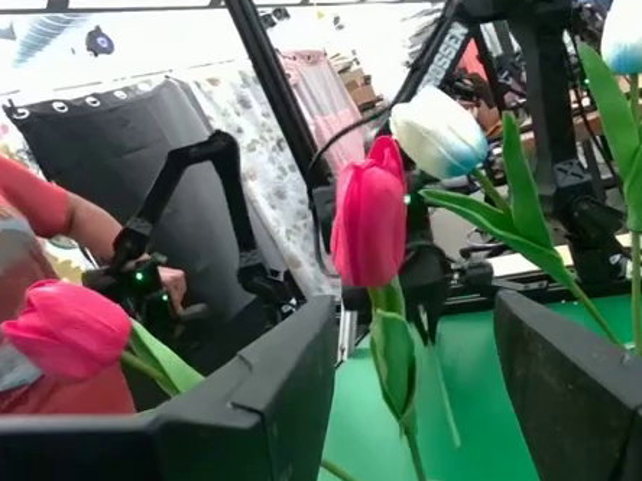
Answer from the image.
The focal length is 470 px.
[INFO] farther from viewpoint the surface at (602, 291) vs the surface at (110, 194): The surface at (110, 194)
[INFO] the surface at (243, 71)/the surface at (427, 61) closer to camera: The surface at (427, 61)
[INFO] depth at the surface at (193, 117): 2.7 m
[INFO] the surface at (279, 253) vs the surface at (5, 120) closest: The surface at (5, 120)
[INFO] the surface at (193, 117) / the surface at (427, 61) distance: 2.4 m
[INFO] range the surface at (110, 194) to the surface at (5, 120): 0.5 m
